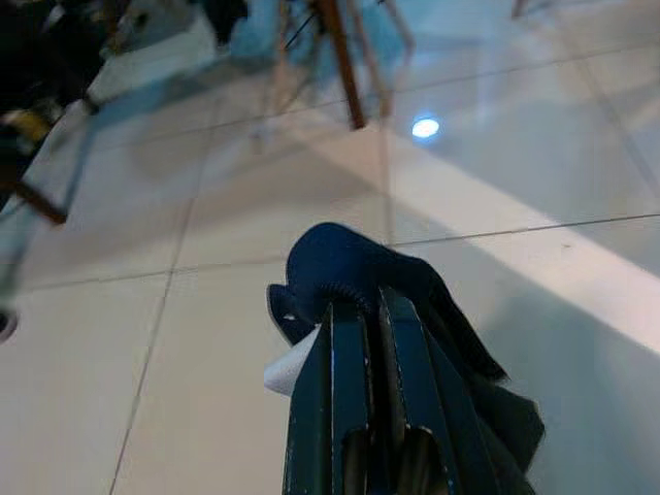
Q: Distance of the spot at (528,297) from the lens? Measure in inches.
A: 32.2 inches
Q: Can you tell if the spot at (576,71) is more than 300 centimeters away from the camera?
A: No
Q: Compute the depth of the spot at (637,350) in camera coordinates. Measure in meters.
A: 0.728 meters
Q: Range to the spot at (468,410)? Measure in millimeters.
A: 69 millimeters
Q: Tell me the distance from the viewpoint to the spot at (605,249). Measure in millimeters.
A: 831 millimeters
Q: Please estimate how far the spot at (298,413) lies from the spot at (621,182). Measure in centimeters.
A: 104.8 centimeters
